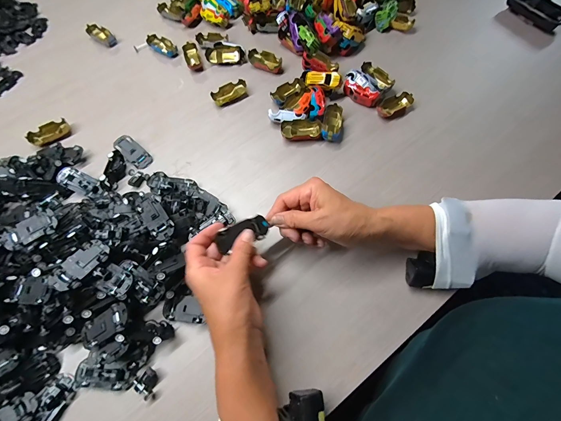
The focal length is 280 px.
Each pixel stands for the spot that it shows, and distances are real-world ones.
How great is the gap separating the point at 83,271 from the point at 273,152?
11.66 inches

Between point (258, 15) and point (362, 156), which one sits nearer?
point (362, 156)

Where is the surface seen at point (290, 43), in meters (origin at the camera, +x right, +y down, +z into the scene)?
(0.019, -0.320, 0.536)

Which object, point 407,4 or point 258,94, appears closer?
point 258,94

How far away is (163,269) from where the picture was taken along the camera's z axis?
0.345 metres

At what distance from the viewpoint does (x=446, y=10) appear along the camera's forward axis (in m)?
0.566

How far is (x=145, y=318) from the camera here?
366mm

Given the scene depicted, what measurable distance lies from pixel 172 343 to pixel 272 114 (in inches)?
14.00

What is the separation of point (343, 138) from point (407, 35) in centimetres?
28.7

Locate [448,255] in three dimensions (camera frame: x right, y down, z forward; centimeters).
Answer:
(19.1, 5.1, 32.2)

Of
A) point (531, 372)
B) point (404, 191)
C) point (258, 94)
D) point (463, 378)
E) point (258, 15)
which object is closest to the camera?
point (531, 372)

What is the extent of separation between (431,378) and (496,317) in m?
0.074

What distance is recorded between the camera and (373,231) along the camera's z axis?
31.8 cm

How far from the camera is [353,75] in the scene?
1.560 ft

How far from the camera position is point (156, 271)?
343 millimetres

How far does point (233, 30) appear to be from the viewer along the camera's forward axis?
0.578m

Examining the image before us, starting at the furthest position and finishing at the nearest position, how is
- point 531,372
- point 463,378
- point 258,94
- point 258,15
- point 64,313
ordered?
point 258,15, point 258,94, point 64,313, point 463,378, point 531,372

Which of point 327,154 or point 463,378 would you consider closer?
point 463,378

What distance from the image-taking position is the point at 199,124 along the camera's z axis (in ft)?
1.602

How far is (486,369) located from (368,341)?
14.8 centimetres

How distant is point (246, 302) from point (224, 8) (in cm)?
58.2

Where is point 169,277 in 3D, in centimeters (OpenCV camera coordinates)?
(-13.6, 8.1, 35.5)

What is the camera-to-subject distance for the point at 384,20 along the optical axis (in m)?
0.531
